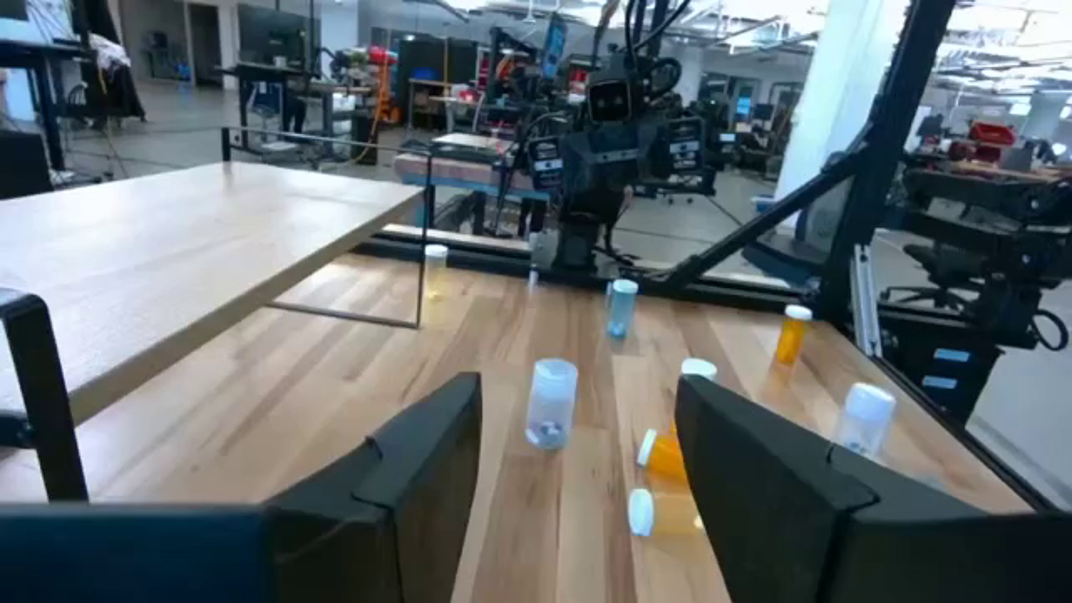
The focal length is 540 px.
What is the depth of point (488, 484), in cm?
36.1
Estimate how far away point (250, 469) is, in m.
0.344
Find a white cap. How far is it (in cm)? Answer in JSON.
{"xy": [642, 501], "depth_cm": 33.4}
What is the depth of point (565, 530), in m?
0.332
